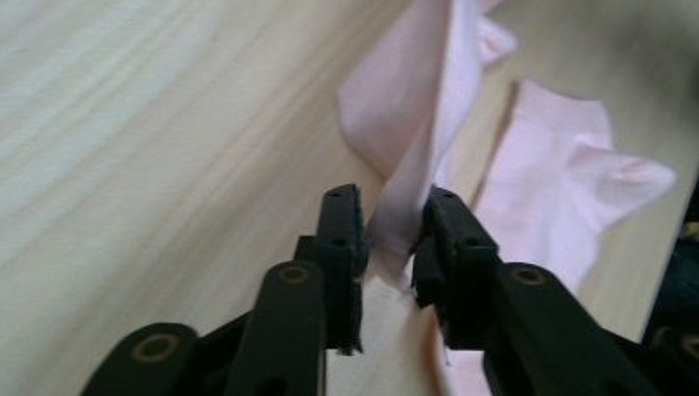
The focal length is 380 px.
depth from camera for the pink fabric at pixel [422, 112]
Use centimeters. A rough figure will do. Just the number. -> 11
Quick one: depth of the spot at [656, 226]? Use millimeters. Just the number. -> 226
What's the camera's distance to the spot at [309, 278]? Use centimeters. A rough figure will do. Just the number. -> 7
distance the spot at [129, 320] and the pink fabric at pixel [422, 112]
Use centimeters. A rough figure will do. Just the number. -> 11
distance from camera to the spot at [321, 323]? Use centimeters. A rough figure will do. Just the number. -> 6
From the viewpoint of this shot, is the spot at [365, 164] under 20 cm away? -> yes
